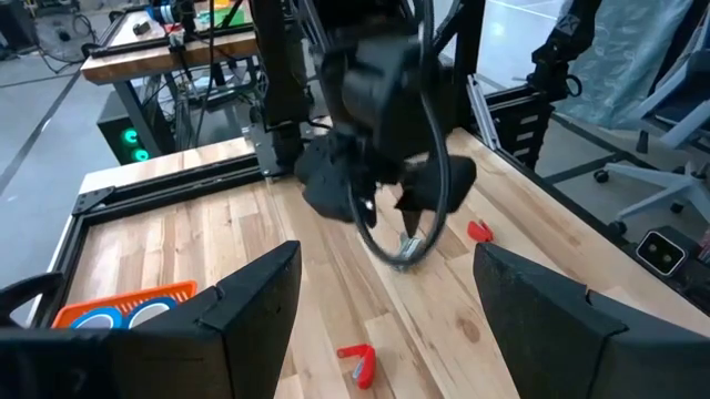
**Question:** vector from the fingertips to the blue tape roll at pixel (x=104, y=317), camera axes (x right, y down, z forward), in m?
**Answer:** -0.295, 0.111, 0.291

